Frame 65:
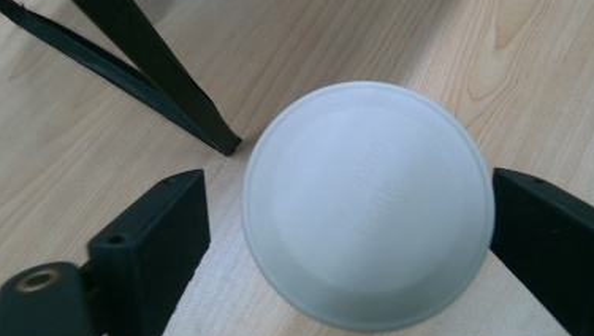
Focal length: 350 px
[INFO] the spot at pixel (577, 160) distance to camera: 27.2 centimeters
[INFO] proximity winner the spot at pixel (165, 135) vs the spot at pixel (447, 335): The spot at pixel (447, 335)
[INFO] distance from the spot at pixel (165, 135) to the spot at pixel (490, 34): 30.7 centimeters
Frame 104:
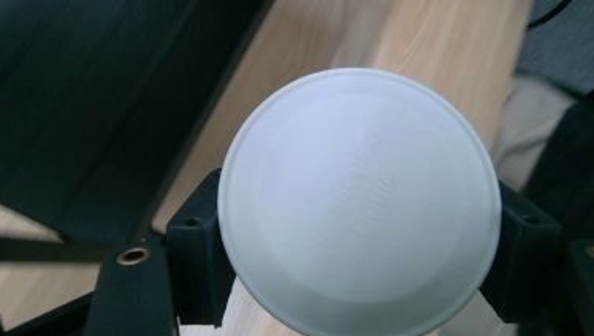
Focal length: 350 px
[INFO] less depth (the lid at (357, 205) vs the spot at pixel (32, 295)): The lid at (357, 205)
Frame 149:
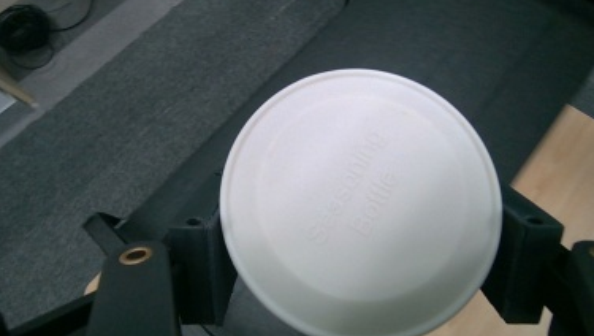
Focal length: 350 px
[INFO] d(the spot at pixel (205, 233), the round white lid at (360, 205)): 3.7 centimeters
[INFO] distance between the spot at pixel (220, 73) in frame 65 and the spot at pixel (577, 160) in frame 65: 31.3 centimeters
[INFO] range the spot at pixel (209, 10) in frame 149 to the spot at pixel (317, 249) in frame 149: 175.6 centimeters
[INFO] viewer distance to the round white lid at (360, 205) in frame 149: 8.3 centimeters
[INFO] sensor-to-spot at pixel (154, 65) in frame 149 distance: 152.6 centimeters
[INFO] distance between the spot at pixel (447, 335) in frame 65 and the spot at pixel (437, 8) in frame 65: 28.2 centimeters
